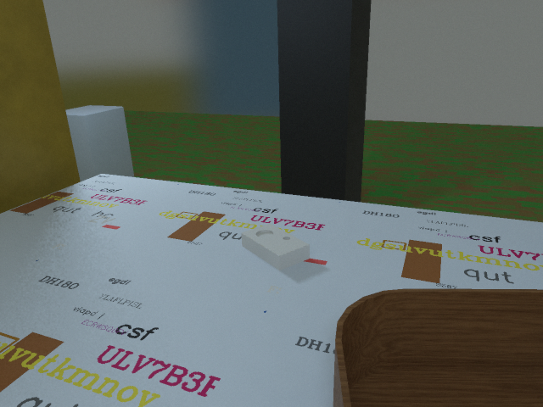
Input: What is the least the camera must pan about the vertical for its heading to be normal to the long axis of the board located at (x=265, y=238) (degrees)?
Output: about 54°
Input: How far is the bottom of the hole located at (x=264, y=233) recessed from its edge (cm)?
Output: about 0.3 centimetres
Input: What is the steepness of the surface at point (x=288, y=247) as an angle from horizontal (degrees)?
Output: about 1°
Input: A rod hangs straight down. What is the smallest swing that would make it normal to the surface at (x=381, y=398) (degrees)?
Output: about 0°
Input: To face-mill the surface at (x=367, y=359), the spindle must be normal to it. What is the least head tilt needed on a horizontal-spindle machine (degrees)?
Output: about 0°
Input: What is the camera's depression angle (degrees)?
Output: about 21°
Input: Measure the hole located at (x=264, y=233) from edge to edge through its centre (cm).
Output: about 2.1 centimetres
